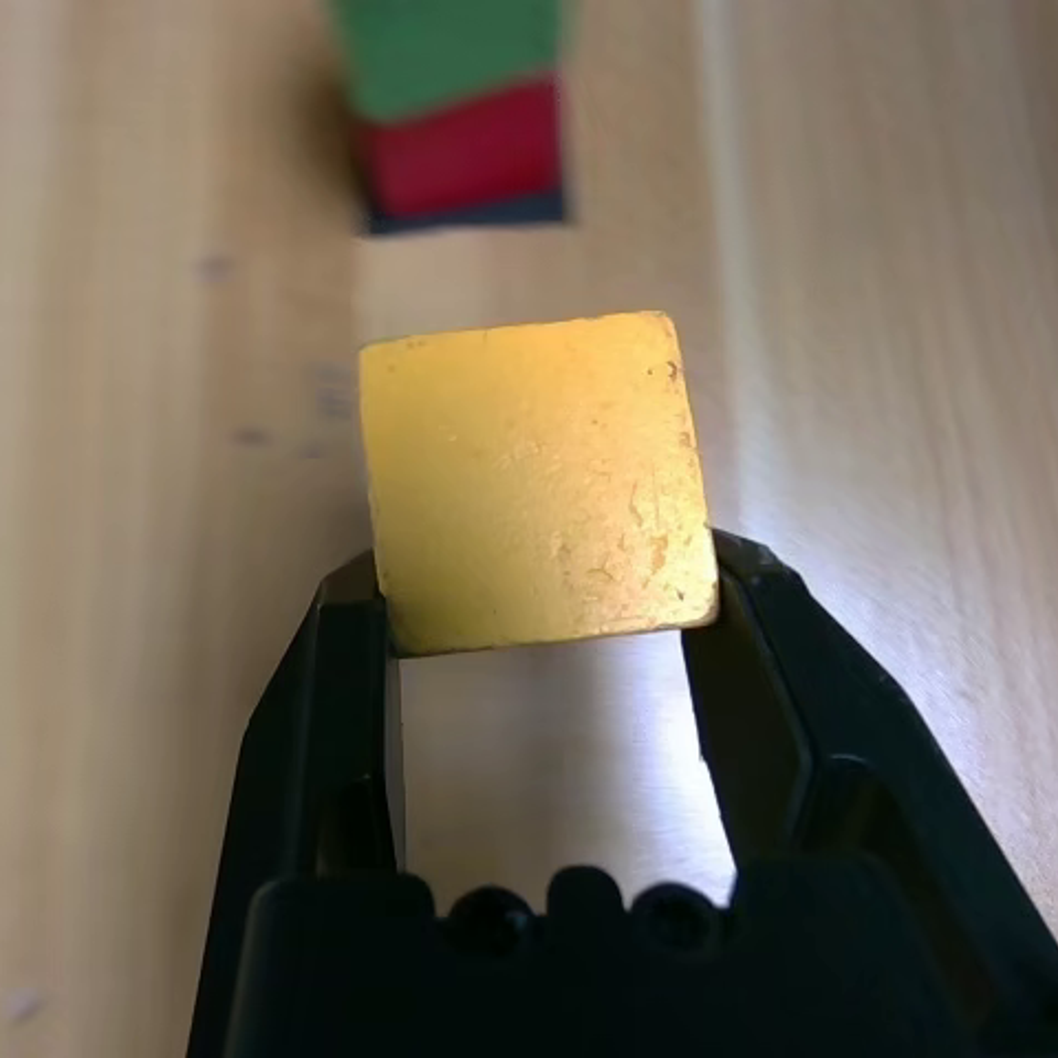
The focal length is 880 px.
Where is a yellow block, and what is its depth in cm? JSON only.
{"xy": [536, 490], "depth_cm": 10.9}
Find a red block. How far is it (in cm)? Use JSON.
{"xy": [481, 153], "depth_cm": 18.7}
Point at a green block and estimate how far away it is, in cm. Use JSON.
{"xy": [424, 56], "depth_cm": 15.9}
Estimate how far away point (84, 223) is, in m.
0.215
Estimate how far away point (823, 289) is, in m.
0.194
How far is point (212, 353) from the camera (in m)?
0.206
